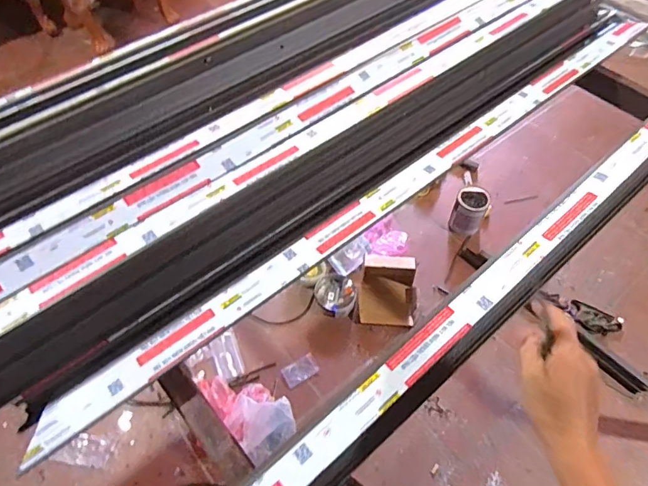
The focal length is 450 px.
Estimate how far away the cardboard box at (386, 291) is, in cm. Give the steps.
Opposite edges: (386, 255), (386, 326)
True size ≈ 24.6 cm
Size in pixels = 326 − 255 = 71 px
Distance = focal length × true size ÷ size in pixels = 450 × 24.6 ÷ 71 = 155.9 cm
